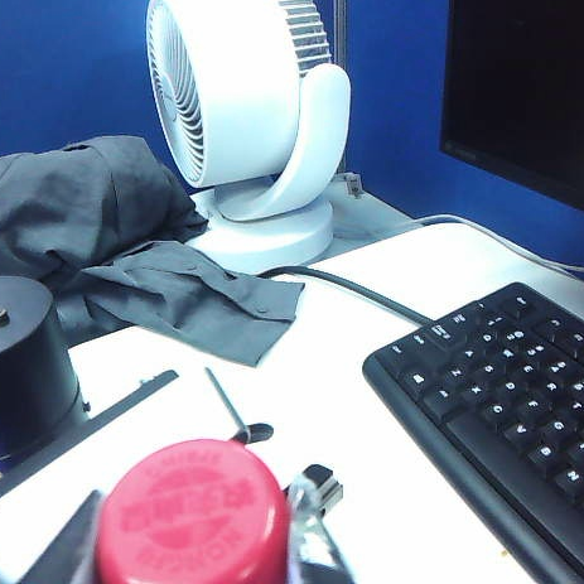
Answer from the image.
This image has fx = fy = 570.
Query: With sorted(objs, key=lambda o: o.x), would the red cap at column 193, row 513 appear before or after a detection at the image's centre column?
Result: before
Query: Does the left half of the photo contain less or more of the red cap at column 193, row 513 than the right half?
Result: more
